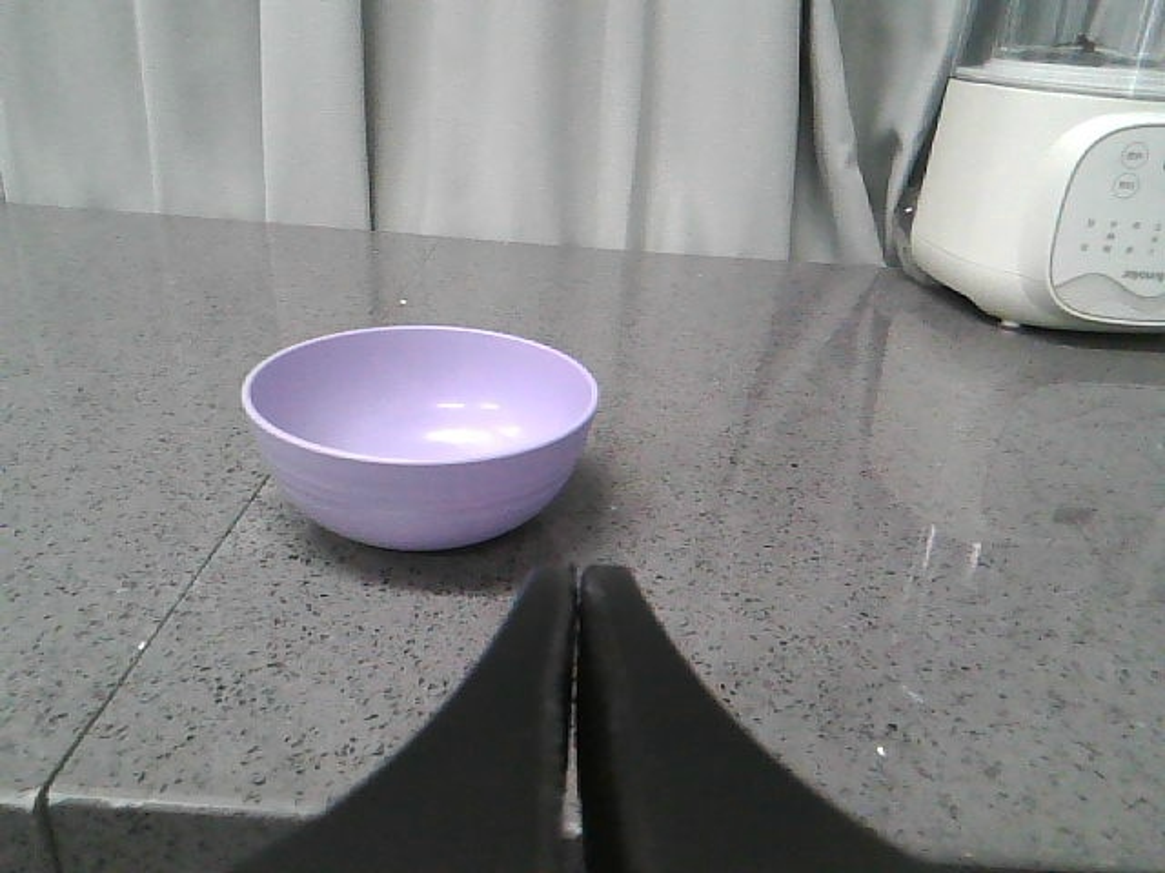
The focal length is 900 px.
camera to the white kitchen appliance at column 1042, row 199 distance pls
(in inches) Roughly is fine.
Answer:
24in
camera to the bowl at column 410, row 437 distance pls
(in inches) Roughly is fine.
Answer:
15in
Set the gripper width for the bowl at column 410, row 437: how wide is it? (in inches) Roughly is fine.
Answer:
4in
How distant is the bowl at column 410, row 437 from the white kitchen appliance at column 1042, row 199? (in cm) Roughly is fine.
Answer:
46cm
